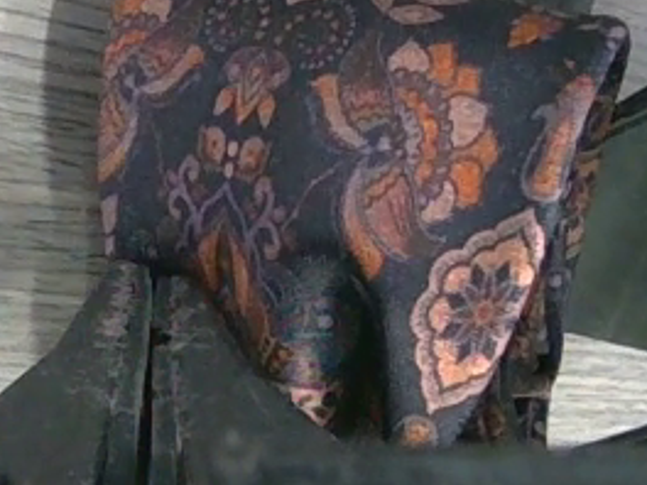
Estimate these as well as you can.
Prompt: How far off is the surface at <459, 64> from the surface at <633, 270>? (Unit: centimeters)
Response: The distance is about 8.2 cm.

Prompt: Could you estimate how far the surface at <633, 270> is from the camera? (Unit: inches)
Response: 7.7 in, roughly.

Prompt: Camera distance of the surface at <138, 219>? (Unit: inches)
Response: It's about 5.5 in away.

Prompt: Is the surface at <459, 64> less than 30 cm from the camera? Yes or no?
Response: Yes

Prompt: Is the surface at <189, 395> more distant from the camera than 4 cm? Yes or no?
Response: Yes

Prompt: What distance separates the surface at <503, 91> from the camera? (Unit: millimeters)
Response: 126 mm or so.

